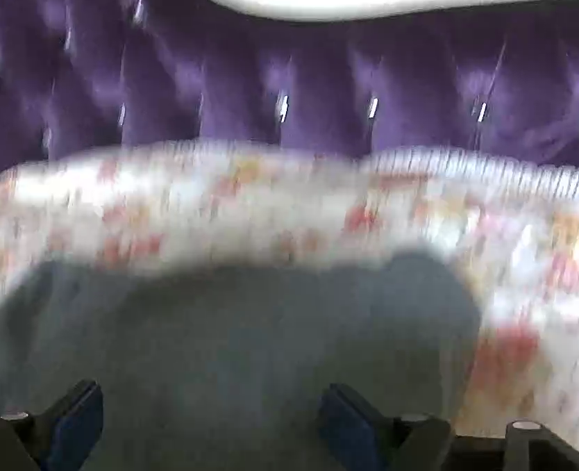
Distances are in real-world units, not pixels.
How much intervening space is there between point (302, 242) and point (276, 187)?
0.249ft

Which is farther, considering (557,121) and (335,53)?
(335,53)

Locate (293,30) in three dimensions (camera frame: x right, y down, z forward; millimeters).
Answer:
(8, -190, 457)

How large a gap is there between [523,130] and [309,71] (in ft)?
0.646

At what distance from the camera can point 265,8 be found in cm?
46.6

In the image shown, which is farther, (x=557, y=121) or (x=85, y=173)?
(x=85, y=173)

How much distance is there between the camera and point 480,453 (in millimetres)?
83

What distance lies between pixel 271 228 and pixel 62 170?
26.2 cm

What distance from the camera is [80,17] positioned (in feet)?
1.651

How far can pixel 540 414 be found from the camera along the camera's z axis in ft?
0.589

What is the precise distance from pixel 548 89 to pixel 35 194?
478 millimetres

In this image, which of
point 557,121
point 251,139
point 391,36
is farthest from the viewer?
point 251,139

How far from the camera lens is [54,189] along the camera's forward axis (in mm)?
464

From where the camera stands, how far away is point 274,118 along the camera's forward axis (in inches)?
19.07

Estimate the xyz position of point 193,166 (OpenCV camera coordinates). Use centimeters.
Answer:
(-7.8, -5.7, 41.5)

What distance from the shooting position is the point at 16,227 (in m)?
0.406

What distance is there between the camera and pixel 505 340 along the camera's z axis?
220 millimetres

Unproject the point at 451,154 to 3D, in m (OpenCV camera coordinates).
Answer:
(0.132, -0.066, 0.402)

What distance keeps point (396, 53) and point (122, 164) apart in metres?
0.258

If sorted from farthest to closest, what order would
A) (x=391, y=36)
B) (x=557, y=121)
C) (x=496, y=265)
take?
(x=391, y=36) → (x=557, y=121) → (x=496, y=265)

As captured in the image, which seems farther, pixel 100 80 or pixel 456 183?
pixel 100 80

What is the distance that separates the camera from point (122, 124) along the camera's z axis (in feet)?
1.772

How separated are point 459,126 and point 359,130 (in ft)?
0.302
